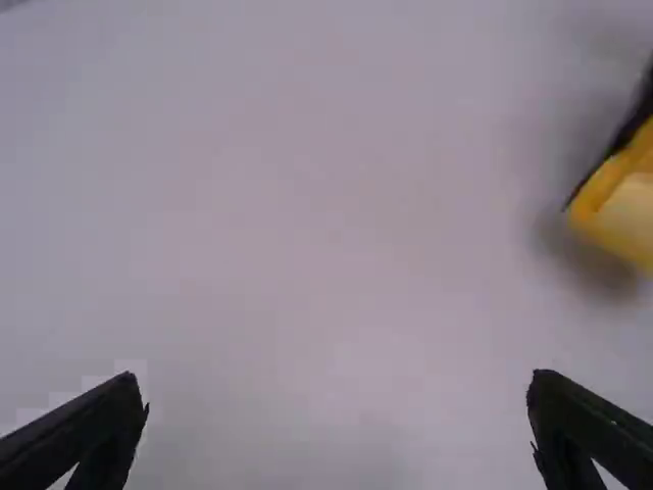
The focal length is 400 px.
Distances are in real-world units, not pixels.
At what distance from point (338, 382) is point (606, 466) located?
0.116 metres

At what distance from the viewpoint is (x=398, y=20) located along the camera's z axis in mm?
305

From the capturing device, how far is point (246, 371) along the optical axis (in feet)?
0.563

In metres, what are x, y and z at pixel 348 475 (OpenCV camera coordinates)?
(0.005, 0.089, 0.156)

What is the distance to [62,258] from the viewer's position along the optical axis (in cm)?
18.9

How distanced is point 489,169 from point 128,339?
214 millimetres

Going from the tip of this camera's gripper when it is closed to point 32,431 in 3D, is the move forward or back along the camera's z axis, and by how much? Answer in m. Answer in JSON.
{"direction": "back", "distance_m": 0.029}

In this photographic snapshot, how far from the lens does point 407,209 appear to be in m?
0.220

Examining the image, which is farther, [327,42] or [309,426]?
[327,42]

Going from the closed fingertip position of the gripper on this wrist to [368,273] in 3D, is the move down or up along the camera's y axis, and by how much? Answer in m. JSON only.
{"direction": "up", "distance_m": 0.022}

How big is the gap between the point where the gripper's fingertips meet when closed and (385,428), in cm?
8.4

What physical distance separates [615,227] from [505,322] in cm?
6.4

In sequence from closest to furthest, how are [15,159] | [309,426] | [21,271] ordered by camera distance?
[309,426]
[21,271]
[15,159]

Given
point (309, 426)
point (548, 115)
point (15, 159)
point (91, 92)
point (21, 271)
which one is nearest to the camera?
point (309, 426)

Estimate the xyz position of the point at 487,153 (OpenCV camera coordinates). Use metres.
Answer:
(0.094, -0.059, 0.246)

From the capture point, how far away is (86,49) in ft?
0.858

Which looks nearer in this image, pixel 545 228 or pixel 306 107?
pixel 545 228

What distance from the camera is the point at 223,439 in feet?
0.520

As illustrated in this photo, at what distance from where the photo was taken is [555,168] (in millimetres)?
245

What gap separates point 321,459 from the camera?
158 mm

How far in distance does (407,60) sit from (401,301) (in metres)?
0.184

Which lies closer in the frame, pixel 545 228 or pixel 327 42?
pixel 545 228

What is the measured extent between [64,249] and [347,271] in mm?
138

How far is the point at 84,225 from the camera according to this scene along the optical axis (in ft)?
0.651

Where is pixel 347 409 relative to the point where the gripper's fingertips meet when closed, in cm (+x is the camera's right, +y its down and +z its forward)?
(0.5, 3.3, 7.3)

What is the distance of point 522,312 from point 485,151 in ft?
0.344

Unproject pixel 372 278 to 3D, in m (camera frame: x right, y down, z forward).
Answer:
(0.019, 0.014, 0.198)
